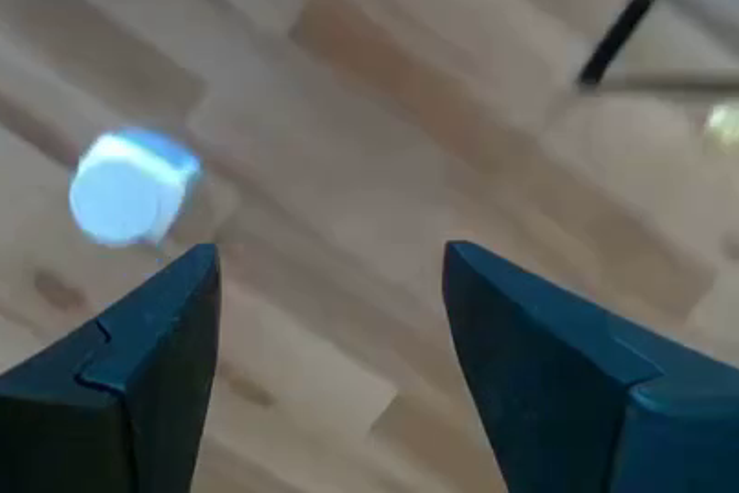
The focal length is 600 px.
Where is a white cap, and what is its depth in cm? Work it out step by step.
Pixel: (136, 173)
Edge pixels: (79, 163), (176, 212)
Size in pixels = √((176 − 79)² + (212 − 163)²) = 109 px
Physical size ≈ 4.7 cm
Depth = focal length × physical size ÷ size in pixels = 600 × 4.7 ÷ 109 = 25.9 cm
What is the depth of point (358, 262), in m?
0.346
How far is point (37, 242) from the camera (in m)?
0.345
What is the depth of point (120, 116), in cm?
33.6
